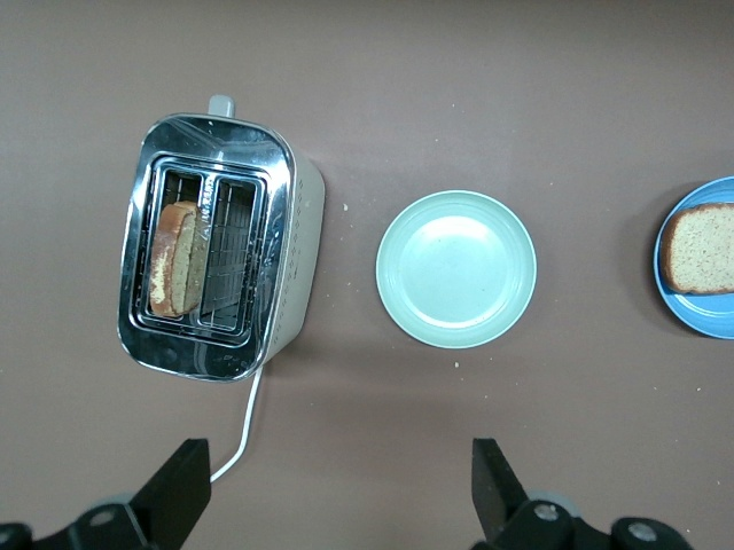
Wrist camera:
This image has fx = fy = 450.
The gap between the jaw tips and the toaster located at (301, 229) is about 12.6 in.
